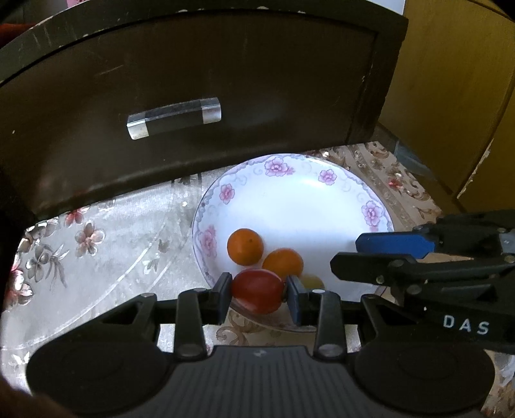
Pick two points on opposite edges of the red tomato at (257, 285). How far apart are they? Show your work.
Actual size ≈ 2.9 cm
Edges: (254, 313), (260, 268)
Size in pixels = √((260 - 254)² + (313 - 268)²) = 45 px
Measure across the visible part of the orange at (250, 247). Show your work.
Actual size ≈ 3.0 cm
Edges: (227, 247), (263, 247)
Size in pixels = 263 - 227 = 36 px
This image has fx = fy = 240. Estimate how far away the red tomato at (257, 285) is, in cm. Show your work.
Depth = focal length × actual size / size in pixels = 240 × 2.9 / 45 = 15.5 cm
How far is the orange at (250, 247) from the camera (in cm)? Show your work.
Depth = focal length × actual size / size in pixels = 240 × 3.0 / 36 = 20.0 cm
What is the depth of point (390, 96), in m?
0.684
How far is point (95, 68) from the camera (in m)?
0.138
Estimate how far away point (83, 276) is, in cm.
19.1
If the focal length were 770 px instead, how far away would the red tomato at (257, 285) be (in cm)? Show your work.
Depth = focal length × actual size / size in pixels = 770 × 2.9 / 45 = 49.6 cm
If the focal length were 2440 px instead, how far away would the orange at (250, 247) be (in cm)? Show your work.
Depth = focal length × actual size / size in pixels = 2440 × 3.0 / 36 = 203.3 cm
